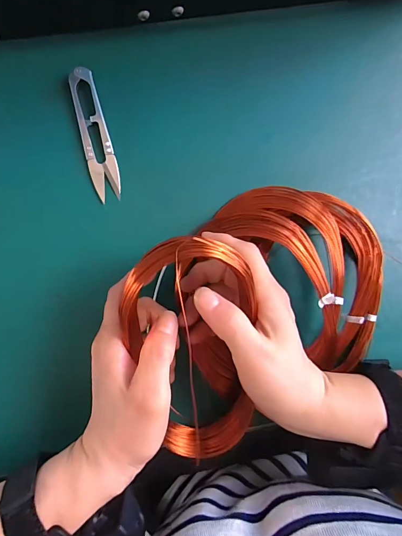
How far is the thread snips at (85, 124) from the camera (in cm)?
27.0
